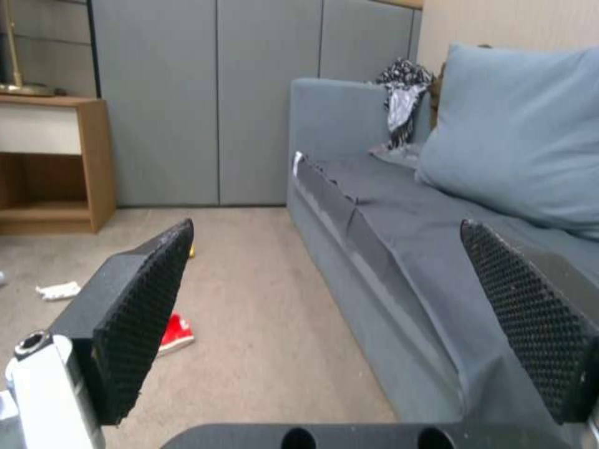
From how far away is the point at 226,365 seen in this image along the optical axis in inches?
29.02

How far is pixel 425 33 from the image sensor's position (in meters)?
1.660

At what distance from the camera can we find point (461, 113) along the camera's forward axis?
1.046m

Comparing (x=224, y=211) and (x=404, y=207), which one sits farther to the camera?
(x=224, y=211)

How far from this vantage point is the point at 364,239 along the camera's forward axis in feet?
2.467

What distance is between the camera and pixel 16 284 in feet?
3.100

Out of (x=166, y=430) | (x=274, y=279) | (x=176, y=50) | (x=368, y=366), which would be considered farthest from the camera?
(x=176, y=50)

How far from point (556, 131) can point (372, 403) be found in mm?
756

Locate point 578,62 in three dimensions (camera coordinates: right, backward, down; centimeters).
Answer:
(77.1, -85.4, -33.9)

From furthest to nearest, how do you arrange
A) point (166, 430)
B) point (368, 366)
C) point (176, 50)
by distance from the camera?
point (176, 50) → point (368, 366) → point (166, 430)

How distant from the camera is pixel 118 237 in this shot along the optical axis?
127.9 centimetres

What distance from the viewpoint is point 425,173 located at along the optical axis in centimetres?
110.4

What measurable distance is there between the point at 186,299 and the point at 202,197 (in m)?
0.782

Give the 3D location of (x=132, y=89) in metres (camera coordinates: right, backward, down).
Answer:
(-0.794, -1.428, -0.476)

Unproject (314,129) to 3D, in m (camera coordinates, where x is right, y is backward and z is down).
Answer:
(0.067, -1.542, -0.359)

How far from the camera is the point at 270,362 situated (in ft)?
2.501

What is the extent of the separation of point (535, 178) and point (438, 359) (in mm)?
609

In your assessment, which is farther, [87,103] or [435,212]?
[87,103]

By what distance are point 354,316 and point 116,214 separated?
1227mm

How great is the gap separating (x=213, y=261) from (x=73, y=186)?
832 mm

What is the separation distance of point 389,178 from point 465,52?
419 mm

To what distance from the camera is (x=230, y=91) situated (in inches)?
60.67
